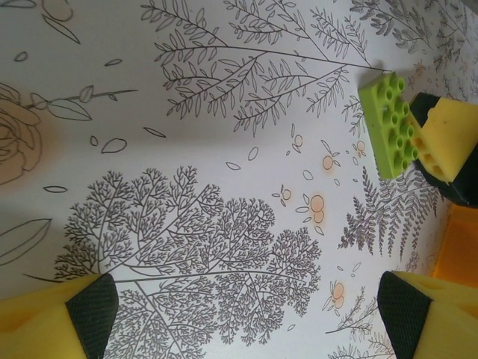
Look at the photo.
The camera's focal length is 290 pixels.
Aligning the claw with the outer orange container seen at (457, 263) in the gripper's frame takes 186 millimeters to the right and 103 millimeters down.
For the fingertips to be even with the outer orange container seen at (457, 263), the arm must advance 125 millimeters.
